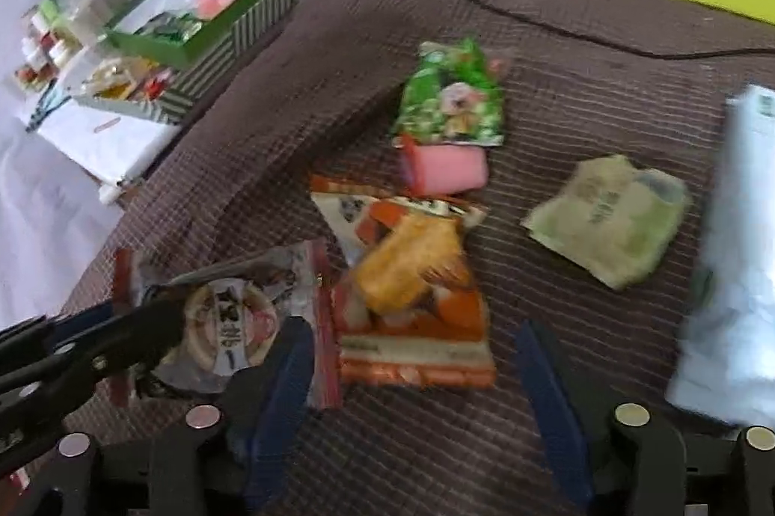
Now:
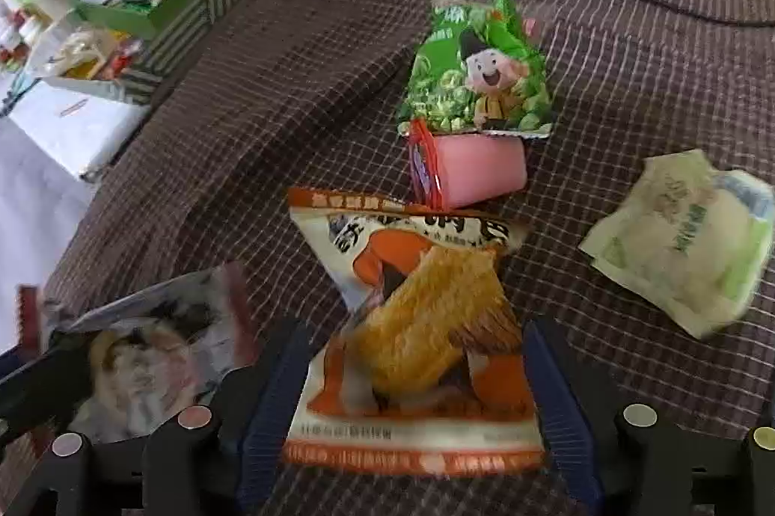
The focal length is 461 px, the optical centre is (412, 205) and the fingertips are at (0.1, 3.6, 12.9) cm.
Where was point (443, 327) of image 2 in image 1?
[417, 266]
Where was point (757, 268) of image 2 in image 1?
[664, 239]
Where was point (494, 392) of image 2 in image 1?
[454, 317]
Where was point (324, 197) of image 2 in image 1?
[336, 185]
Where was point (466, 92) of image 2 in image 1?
[442, 114]
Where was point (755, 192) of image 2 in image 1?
[666, 184]
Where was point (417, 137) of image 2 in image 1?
[405, 146]
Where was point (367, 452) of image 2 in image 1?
[361, 362]
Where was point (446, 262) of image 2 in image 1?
[421, 224]
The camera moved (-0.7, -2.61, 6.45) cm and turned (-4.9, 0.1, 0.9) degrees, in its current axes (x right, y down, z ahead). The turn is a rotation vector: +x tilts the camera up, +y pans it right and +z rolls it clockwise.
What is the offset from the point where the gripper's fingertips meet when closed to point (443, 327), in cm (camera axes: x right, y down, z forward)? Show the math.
Same point in image 1: (417, 266)
Lens distortion: small
Without the rotation = (417, 266) rotated by (4.9, -0.1, -0.9) degrees = (417, 226)
Parallax in y = 226 − 327 = -101 px
Pixels from centre = 226 − 205 = 21 px
Depth = (focal length × move down − pixels from centre × move ahead) ÷ parallax = (461 × (-2.61) − 21 × 6.45) ÷ (-101) = (-1203.21 − 135.45) ÷ (-101) = -1338.66 ÷ (-101) = 13.3 cm
Right of the camera = (x − centre x) × depth ÷ focal length = (443 − 412) × 13.3 ÷ 461 = 0.9 cm
Down from the camera = (y − centre y) × depth ÷ focal length = (327 − 205) × 13.3 ÷ 461 = 3.5 cm
From the fingertips = (right, down, depth) − fingertips = (0.9, 3.5, 13.3) − (0.1, 3.6, 12.9) = (0.8, -0.1, 0.4) cm
Would closing now pinch that exact spot? yes
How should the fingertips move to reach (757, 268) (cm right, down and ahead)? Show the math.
Same point in image 1: (664, 239)
Lens distortion: too large to triangulate
Depth ≈ 13.1 cm
Right of the camera ≈ 12.5 cm
Down from the camera ≈ 2.3 cm
From the fingertips = (right, down, depth) − fingertips = (12.5, 2.3, 13.1) − (0.1, 3.6, 12.9) = (12.4, -1.3, 0.2) cm
Would closing now pinch that exact spot? no
